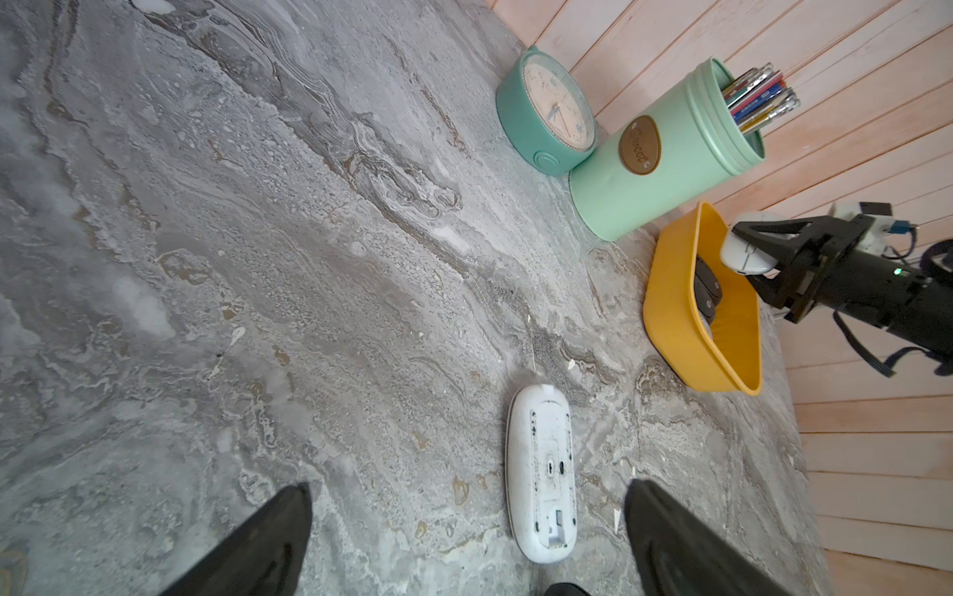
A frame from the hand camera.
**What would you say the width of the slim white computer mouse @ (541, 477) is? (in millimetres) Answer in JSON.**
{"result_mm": 52}

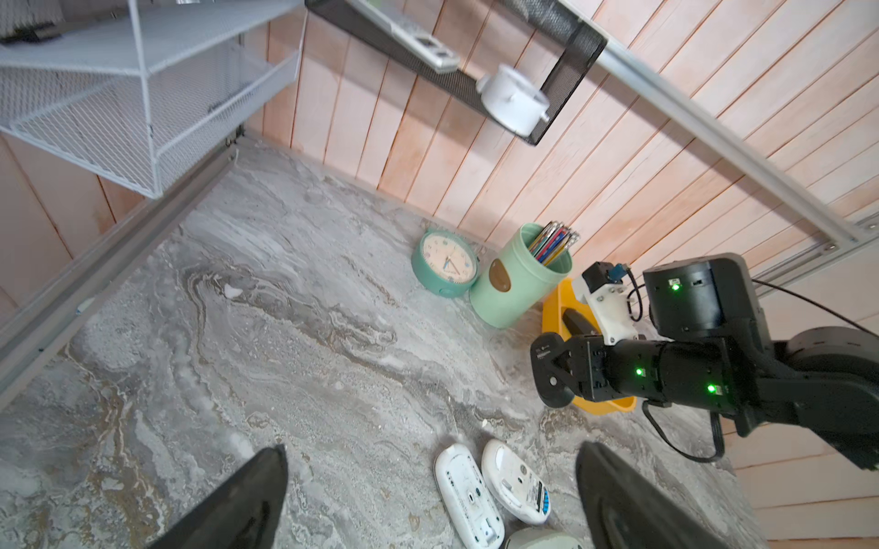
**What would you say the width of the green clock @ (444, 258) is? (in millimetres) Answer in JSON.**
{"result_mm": 116}

